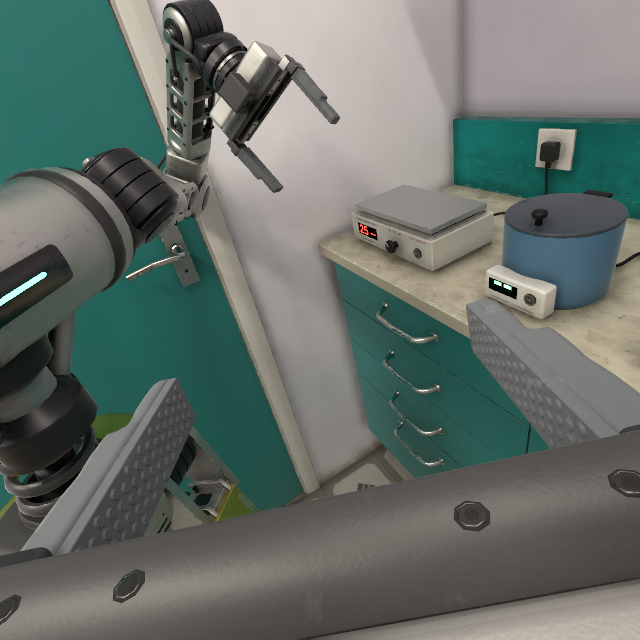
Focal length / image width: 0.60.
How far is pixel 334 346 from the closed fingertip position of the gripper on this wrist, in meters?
1.07

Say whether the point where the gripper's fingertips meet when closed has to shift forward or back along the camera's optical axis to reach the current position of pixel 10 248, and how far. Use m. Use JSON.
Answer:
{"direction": "forward", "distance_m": 0.146}

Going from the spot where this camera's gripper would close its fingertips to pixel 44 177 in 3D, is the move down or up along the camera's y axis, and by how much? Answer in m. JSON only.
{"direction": "up", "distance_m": 0.143}

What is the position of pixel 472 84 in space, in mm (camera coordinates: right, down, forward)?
(398, -615, 1035)

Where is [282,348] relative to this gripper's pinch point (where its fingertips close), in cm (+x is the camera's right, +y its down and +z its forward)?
(-10.8, 6.4, 97.6)

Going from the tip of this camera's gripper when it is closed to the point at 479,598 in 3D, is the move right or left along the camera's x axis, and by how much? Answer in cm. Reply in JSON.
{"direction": "right", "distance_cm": 1.7}

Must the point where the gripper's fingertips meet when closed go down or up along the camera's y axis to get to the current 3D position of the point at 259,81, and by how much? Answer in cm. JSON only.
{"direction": "up", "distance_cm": 31.2}

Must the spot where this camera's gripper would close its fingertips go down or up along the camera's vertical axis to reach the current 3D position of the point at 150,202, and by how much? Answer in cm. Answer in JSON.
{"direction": "up", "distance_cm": 14.9}

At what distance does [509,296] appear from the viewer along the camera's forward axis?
0.65 m

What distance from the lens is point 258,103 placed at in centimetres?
50.6

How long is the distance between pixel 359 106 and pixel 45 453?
924mm

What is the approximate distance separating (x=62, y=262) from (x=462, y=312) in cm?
57.4

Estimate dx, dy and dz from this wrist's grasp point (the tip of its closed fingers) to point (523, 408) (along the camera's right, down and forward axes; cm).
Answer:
(5.5, 0.8, -4.2)

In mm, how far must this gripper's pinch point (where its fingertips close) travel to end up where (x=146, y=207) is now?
378

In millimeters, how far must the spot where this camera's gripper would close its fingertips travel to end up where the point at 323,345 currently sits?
1050

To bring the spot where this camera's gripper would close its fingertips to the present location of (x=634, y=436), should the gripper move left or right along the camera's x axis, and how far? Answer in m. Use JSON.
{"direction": "right", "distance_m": 0.045}

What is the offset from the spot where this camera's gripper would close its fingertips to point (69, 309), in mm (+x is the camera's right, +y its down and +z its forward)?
(-227, -26, 205)

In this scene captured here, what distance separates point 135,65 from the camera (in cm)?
71.1

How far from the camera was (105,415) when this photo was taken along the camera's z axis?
0.60 meters

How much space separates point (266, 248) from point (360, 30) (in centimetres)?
52.2
